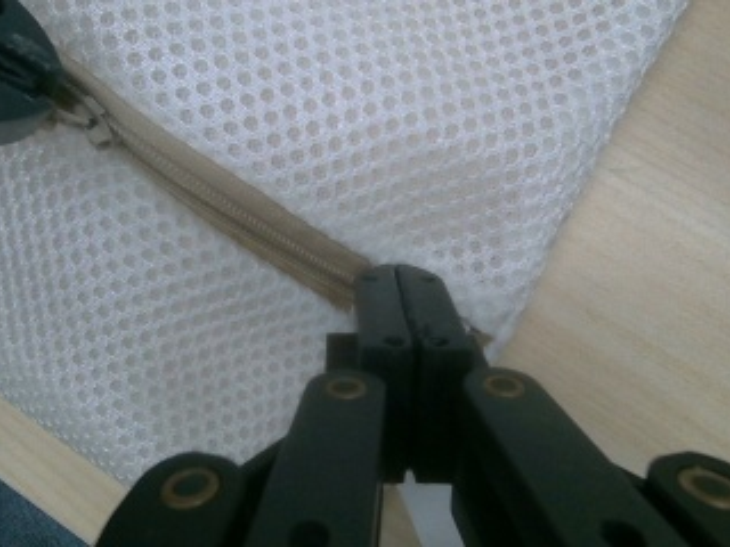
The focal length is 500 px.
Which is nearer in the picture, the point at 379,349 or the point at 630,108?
the point at 379,349

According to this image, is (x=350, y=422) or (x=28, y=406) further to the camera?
(x=28, y=406)

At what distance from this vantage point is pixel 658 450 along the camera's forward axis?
113mm

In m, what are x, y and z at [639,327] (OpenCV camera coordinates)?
(0.061, 0.012, 0.111)

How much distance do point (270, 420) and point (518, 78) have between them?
93 mm

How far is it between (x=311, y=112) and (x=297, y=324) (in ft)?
0.160

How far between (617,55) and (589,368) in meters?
0.068

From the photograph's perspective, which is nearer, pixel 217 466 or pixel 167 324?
pixel 217 466

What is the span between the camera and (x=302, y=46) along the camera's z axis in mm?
114

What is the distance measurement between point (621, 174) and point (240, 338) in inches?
3.71

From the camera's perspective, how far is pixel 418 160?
110mm

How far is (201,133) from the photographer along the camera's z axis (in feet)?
0.377

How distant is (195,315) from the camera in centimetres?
11.9

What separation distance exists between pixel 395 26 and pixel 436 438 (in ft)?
0.298

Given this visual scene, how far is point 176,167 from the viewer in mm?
115

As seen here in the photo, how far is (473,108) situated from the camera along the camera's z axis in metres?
0.109

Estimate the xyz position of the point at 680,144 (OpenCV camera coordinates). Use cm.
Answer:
(6.8, -2.8, 10.9)

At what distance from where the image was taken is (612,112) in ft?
0.353

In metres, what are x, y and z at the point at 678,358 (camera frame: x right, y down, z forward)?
(0.069, 0.019, 0.111)

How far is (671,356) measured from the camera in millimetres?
111

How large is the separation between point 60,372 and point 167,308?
3.3 cm
